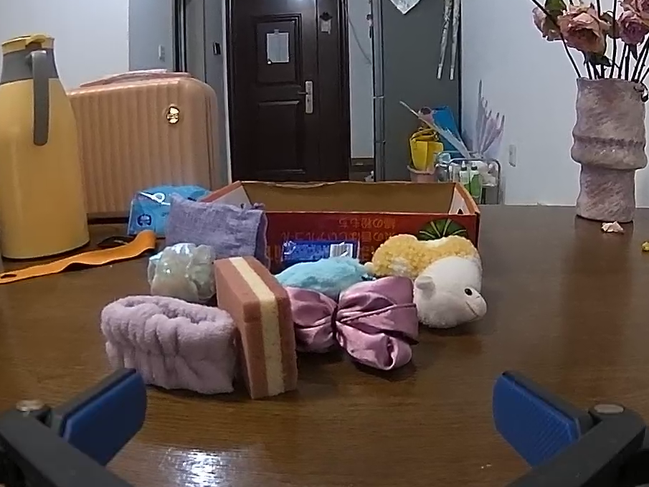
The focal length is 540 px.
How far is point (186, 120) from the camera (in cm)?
81.8
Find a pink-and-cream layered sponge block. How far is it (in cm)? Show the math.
Location: (259, 334)
Opposite edges: (237, 331), (291, 313)
Apparent span = √((291 − 237)² + (331 − 313)²) = 57 px
Physical span ≈ 3.5 cm
Distance from the camera = focal length × physical span ÷ apparent span = 540 × 3.5 ÷ 57 = 33.2 cm
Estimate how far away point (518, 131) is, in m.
2.015
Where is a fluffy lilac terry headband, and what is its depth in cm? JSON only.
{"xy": [168, 341], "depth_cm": 32.5}
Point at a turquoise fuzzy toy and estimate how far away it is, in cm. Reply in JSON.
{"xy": [324, 272], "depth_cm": 45.4}
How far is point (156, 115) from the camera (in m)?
0.816
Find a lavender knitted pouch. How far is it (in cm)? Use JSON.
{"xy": [215, 229], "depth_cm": 52.1}
